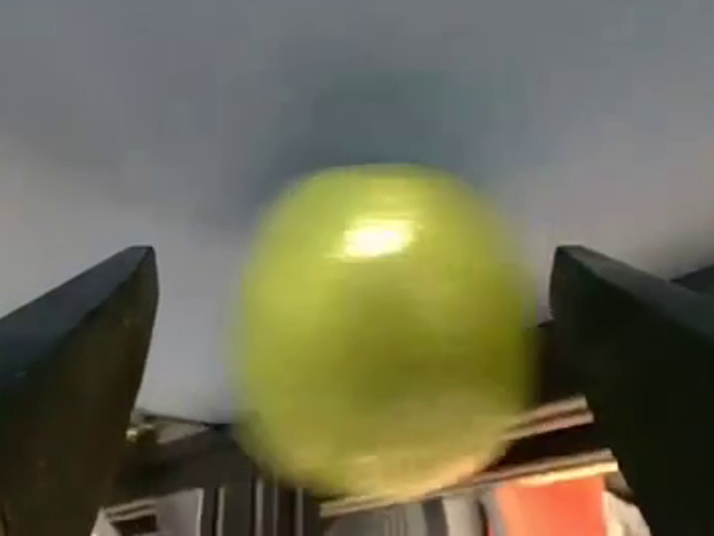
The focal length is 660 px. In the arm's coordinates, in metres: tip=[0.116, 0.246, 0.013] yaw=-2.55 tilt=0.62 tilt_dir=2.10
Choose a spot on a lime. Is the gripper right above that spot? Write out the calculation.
Lime: pixel (384, 324)
Where the gripper would land: (373, 287)
Offset right in the picture ≈ 0.001 m
Offset up in the picture ≈ 0.007 m (as if seen from straight overhead; perspective puts the point's pixel below the landing spot)
Picture right, in the arm's axes = (cos(yaw), sin(yaw)) = (cos(-2.55), sin(-2.55)) = (-0.830, -0.558)
Picture up, in the arm's axes = (-sin(yaw), cos(yaw)) = (0.558, -0.830)
Move = offset right · picture right + offset up · picture up = 0.001 · (-0.830, -0.558) + 0.007 · (0.558, -0.830) = (0.003, -0.006) m
Goal = tip + move = (0.116, 0.246) + (0.003, -0.006) = (0.119, 0.240) m
Distance to move = √(0.003² + (-0.006)²) = 0.007 m
Lined up (within 0.02 m)? 0.007 < 0.02, so yes
